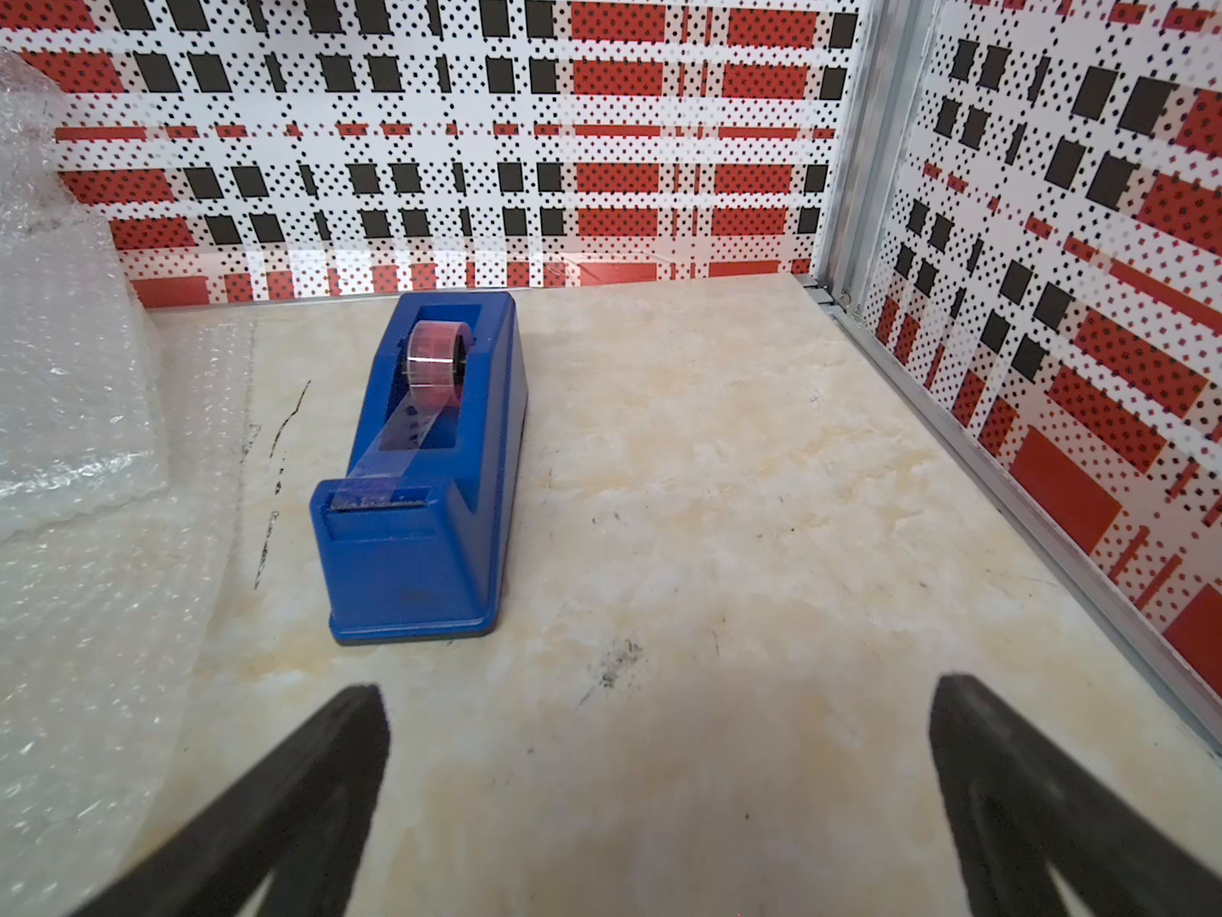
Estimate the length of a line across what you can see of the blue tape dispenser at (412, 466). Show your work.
True size ≈ 6.6 cm
Edges: (351, 458), (514, 480)
Apparent size = √((514 - 351)² + (480 - 458)²) = 164 px
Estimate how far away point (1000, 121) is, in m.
0.361
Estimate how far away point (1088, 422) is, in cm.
32.1
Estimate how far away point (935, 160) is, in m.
0.419
